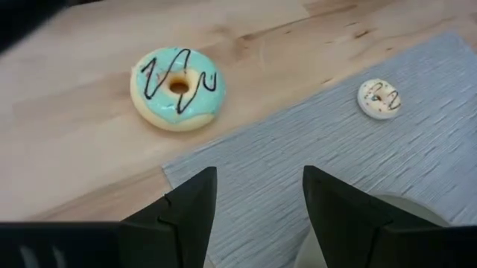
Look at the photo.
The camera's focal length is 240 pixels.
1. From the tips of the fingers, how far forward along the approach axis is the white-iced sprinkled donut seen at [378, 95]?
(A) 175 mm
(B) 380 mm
(A)
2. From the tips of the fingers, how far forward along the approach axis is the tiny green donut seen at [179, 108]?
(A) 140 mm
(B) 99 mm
(B)
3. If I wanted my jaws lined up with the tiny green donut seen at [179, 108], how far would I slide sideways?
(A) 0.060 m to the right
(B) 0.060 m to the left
(B)
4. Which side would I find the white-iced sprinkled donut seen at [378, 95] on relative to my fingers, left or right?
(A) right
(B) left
(A)
